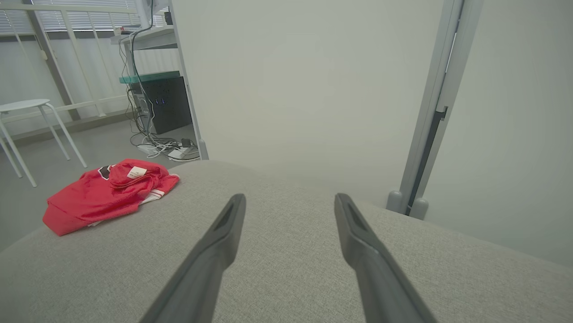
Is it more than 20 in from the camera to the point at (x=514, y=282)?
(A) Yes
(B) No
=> B
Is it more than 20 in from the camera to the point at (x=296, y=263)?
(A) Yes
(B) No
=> B
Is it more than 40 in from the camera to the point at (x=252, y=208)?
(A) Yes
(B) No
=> B
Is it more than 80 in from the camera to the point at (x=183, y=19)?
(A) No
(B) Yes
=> A
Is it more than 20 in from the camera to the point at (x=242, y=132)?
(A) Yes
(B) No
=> A
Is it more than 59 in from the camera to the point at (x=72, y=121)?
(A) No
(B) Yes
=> B
